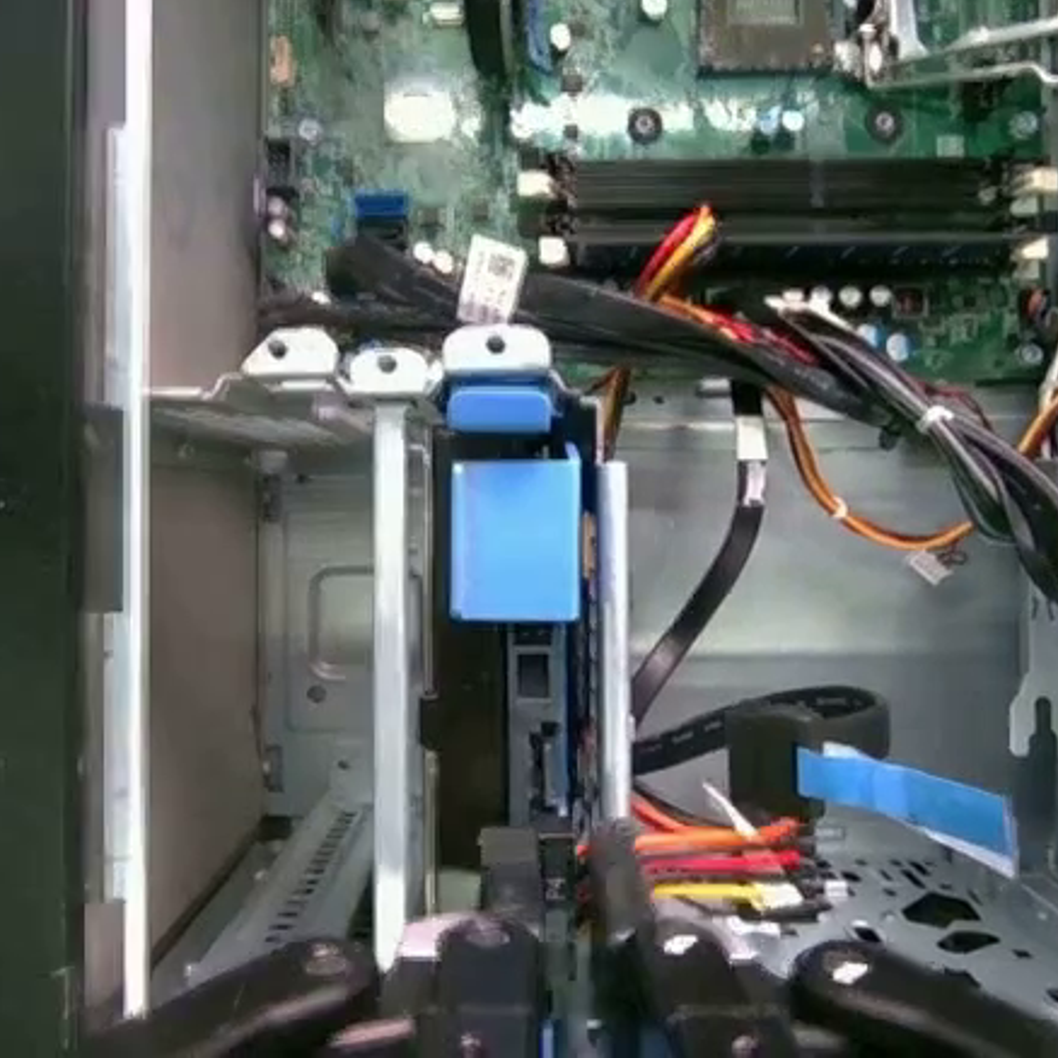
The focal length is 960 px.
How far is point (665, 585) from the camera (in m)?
0.312
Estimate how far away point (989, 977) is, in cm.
22.4
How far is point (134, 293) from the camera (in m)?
0.150
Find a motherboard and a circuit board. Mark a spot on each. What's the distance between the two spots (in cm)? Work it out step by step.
Motherboard: pixel (544, 78), depth ≈ 30.1 cm
Circuit board: pixel (385, 109), depth ≈ 30.1 cm
Offset across the image ≈ 5.1 cm
Depth offset = 30.1 − 30.1 = 0.0 cm
Straight-line distance = √(offset across the image² + depth offset²) = √(5.1² + 0.0²) = 5.1 cm
